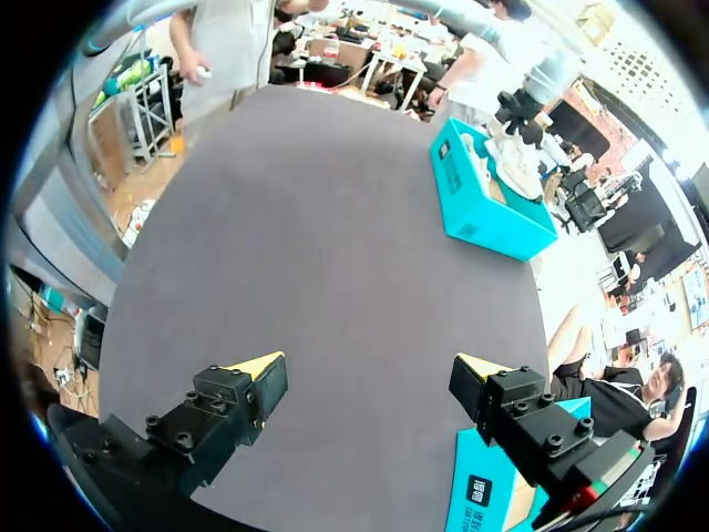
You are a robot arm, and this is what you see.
**Question:** How far back from the lens is the point at column 260, row 288? Answer in a sentence.
**Answer:** The point at column 260, row 288 is at a depth of 13.0 inches.

**Question:** Where along the depth axis is the point at column 330, row 442, counting from the camera? Answer in a sentence.
**Answer:** Looking through the camera, the point at column 330, row 442 is about 10.3 inches away.

**Question:** Figure out whether the point at column 310, row 155 or the point at column 458, row 456 is nearer the camera. Answer in a sentence.
**Answer:** Of the point at column 458, row 456 and the point at column 310, row 155, nearest the camera position is the point at column 458, row 456.

**Question:** The point at column 260, row 288 to the point at column 349, row 215, how far? Answer in a sentence.
**Answer:** In the real scene, the point at column 260, row 288 and the point at column 349, row 215 are separated by 8.6 inches, point to point.

**Question:** does the point at column 418, row 452 exceed 18 inches in distance from the camera
**Answer:** no

**Question:** how far between the point at column 330, row 442 and the point at column 310, row 155
Answer in a sentence.
**Answer:** The direct distance between the point at column 330, row 442 and the point at column 310, row 155 works out to 22.4 inches.

**Question:** Give me the range from the camera to the point at column 371, row 315. Answer in a sentence.
**Answer:** From the lens, the point at column 371, row 315 is about 14.5 inches away.

**Question:** How long would a straight line from the point at column 371, row 315 to the point at column 418, row 452 be? Answer in a sentence.
**Answer:** As the crow flies, the point at column 371, row 315 to the point at column 418, row 452 is 9.7 inches.

